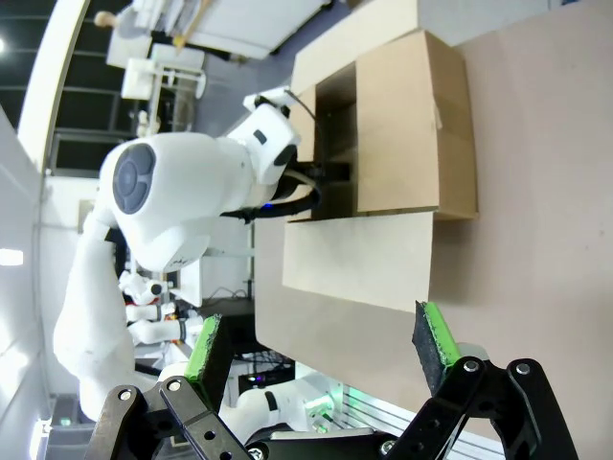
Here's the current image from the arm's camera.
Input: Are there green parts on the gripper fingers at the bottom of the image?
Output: Yes, both gripper fingers have green parts.
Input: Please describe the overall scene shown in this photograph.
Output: The photograph shows an indoor workspace viewed sideways, with a brown work surface occupying much of the right side. A white robotic arm reaches toward an open container on that surface, while a dark gripper is visible along the bottom edge. Additional white robotic equipment and furniture appear in the background.
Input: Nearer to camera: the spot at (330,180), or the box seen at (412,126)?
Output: The box seen at (412,126).
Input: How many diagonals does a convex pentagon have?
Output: A convex pentagon has five diagonals.
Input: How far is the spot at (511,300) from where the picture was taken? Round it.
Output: 40 cm.
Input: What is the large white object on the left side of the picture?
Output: A white robotic arm.
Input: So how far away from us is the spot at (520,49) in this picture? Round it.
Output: 37 cm.
